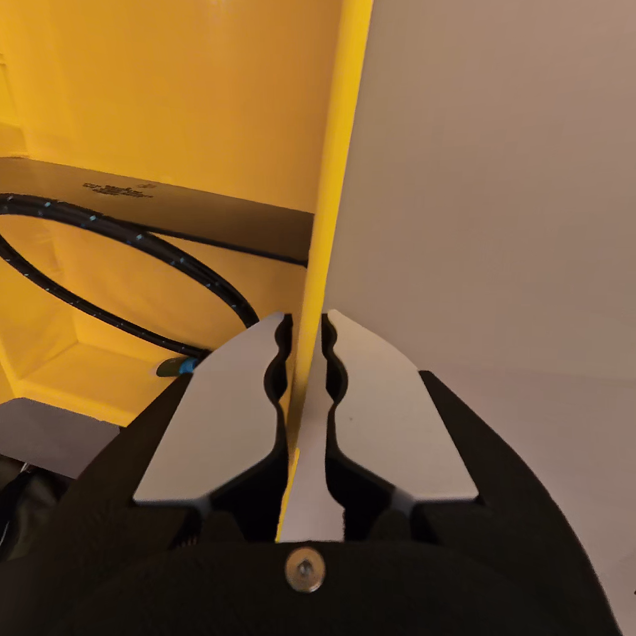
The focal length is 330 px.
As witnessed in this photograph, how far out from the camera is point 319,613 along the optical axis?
44 millimetres

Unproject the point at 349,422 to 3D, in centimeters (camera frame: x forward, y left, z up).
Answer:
(7.9, -0.8, -2.5)

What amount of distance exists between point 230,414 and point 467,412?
0.193 feet

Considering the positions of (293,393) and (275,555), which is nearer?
(275,555)

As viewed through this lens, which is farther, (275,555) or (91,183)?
(91,183)

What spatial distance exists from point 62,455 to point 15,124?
0.317 m

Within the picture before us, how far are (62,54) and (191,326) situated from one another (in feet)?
0.492

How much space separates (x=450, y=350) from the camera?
0.199m

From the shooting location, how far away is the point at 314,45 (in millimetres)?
148

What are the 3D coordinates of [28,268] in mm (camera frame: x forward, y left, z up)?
(167, 146, 24)

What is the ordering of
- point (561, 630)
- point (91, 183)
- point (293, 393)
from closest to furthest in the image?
1. point (561, 630)
2. point (293, 393)
3. point (91, 183)

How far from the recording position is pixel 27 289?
0.211m

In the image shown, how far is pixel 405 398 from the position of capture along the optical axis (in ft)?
0.284

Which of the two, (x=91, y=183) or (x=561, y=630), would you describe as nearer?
(x=561, y=630)

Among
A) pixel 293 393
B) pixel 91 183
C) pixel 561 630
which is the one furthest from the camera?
pixel 91 183

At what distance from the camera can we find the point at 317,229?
3.97 inches

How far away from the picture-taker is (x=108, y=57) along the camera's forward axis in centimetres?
16.5

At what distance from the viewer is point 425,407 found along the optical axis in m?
0.084

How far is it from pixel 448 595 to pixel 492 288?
16.1 cm

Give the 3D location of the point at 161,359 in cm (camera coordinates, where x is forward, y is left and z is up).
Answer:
(24.1, 11.4, -3.1)

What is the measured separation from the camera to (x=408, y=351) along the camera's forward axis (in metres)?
0.205

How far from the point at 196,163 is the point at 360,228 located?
9.1 cm

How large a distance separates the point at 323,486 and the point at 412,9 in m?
0.300
